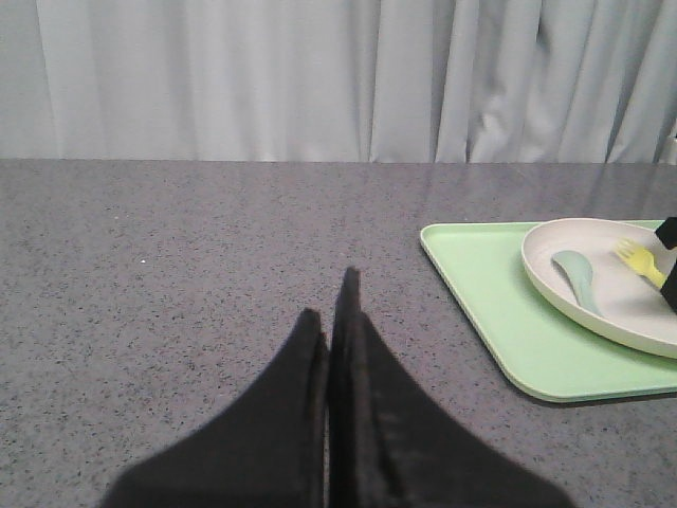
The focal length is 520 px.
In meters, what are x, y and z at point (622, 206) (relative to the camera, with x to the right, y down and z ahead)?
(0.392, -0.033, 0.725)

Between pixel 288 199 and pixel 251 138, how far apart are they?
5.96 inches

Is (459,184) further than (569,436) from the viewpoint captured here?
Yes

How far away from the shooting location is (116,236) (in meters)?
0.550

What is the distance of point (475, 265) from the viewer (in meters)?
0.546

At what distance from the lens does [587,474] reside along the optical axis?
0.332m

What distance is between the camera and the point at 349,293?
0.405ft

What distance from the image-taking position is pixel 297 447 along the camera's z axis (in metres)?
0.065

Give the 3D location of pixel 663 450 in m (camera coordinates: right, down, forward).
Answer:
(0.219, 0.148, 0.352)

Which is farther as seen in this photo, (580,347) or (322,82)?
(322,82)

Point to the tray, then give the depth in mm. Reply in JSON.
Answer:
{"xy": [498, 307], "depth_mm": 481}

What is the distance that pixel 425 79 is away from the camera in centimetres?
75.8

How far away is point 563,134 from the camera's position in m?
0.855

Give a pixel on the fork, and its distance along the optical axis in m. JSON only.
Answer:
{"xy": [639, 258], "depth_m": 0.566}

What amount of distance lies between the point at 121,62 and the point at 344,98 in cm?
30.3

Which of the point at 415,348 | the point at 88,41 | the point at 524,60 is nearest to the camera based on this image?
the point at 415,348

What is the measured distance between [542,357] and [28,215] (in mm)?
544

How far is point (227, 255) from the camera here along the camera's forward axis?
0.535m

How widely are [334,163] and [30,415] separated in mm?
540
